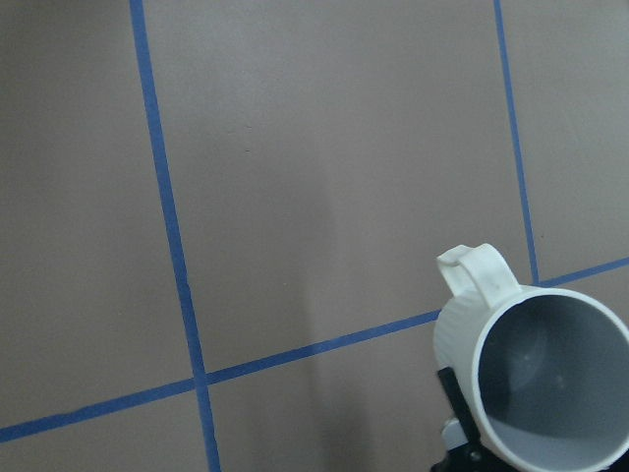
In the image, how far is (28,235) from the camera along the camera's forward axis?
1.087 ft

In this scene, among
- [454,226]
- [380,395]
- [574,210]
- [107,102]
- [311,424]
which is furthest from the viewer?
[574,210]

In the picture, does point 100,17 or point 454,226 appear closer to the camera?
point 100,17

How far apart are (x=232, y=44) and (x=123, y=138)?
12.6 centimetres

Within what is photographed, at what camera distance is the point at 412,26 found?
18.85 inches

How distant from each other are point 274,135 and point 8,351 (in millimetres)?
266

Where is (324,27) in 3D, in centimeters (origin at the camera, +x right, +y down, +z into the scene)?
(0.9, -20.2, 43.7)

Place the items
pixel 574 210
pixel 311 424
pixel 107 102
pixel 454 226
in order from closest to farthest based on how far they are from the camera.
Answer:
pixel 107 102 < pixel 311 424 < pixel 454 226 < pixel 574 210

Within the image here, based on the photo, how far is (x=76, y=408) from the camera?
33.8 centimetres

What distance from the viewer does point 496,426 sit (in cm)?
23.2

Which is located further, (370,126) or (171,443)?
(370,126)

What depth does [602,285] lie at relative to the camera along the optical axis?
58.1 cm

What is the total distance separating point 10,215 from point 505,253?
475mm

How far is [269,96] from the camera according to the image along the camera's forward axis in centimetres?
41.1

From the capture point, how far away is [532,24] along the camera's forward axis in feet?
1.809

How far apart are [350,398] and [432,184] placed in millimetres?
232

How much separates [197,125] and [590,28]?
53.7 cm

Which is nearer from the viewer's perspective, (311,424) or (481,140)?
(311,424)

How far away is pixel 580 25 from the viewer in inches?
23.11

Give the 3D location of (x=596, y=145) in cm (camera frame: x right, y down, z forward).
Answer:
(36.3, -12.1, 58.9)

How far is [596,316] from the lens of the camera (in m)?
0.215

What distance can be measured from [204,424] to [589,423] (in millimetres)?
280

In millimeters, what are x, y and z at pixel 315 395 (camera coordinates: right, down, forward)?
(1, 143, 415)
